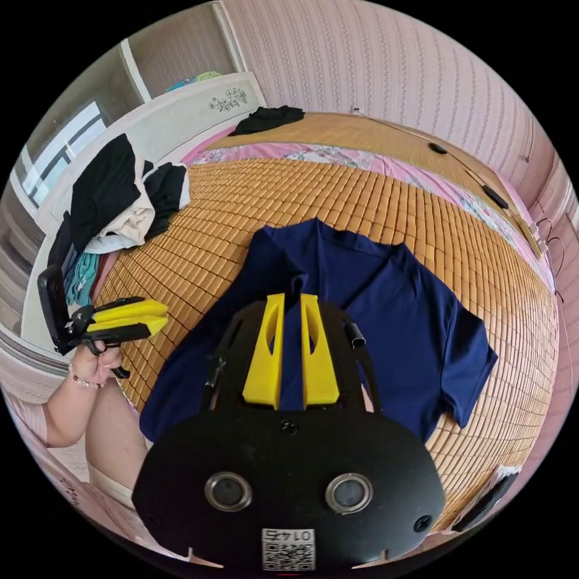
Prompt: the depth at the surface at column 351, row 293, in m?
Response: 0.259m

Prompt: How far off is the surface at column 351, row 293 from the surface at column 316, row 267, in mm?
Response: 73mm

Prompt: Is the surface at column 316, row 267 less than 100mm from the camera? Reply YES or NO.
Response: NO

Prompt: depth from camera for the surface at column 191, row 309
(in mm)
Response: 292mm

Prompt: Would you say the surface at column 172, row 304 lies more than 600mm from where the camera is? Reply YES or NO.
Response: NO

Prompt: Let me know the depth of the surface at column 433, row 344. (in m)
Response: 0.199m

